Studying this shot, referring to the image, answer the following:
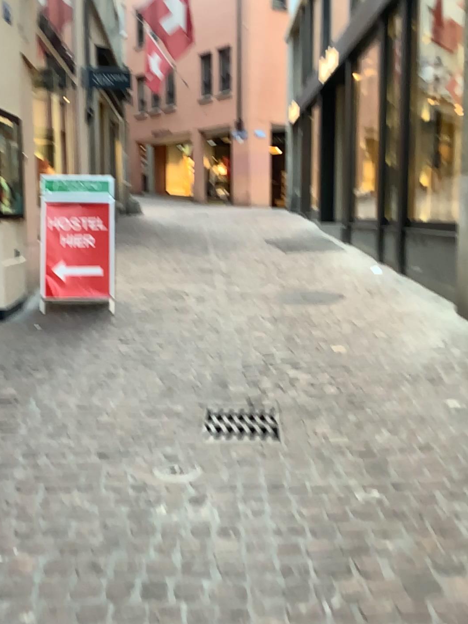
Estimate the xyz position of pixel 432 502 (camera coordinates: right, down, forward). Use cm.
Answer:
(71, 68, 257)

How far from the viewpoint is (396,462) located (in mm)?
2910

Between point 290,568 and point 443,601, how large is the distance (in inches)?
17.4

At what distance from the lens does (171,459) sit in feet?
9.74

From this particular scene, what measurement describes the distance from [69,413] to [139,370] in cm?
79

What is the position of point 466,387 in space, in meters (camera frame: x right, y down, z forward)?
(1.23, 0.40, 3.82)

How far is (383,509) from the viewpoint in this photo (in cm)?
254

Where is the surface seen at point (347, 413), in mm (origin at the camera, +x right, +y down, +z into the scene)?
(552, 495, 3498)

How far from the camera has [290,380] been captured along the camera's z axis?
4.05m

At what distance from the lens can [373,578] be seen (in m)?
2.14

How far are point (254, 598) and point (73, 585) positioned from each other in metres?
0.53

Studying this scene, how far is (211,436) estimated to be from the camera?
323 centimetres

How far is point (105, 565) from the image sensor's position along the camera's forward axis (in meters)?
2.19

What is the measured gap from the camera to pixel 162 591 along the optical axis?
207 centimetres

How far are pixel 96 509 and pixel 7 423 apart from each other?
99cm

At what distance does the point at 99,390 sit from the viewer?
382 cm
